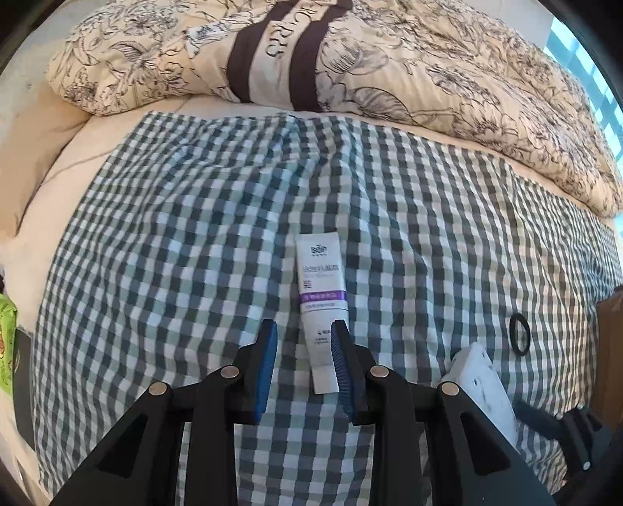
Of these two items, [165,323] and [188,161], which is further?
[188,161]

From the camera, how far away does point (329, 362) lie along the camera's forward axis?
0.451 ft

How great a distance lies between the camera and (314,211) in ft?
0.616

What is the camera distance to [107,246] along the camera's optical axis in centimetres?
17.0

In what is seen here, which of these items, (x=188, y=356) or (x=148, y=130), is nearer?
(x=188, y=356)

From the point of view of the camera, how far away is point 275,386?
133mm

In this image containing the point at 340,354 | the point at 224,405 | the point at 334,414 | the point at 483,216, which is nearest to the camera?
the point at 224,405

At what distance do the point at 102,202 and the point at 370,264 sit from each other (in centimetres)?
28.4

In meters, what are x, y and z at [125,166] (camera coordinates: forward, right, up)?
(0.212, -0.213, 0.120)

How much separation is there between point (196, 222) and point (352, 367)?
15.9cm

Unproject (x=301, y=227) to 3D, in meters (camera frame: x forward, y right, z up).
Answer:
(0.184, -0.001, 0.030)

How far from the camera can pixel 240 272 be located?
6.55 inches

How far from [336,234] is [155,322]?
15.0cm

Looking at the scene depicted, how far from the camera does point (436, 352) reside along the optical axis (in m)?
0.141

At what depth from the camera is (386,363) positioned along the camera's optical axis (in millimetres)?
142

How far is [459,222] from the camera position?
0.604 ft

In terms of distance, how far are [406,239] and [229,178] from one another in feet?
0.510

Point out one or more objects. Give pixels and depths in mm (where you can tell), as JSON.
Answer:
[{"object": "floral duvet", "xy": [351, 66], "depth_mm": 209}, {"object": "checked cloth", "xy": [175, 253], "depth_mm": 169}, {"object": "white toothpaste tube", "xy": [321, 308], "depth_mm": 151}, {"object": "green packet", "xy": [6, 343]}]
